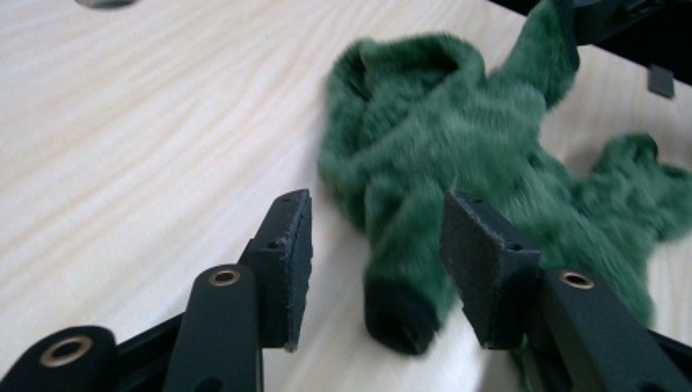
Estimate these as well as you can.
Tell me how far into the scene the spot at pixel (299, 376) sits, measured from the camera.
Around 15.1 centimetres.

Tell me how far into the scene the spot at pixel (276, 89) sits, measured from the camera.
Around 25.0 centimetres.

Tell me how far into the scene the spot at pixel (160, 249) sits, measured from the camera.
Around 17.3 centimetres.

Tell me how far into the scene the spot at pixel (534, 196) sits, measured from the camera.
Around 16.9 centimetres.

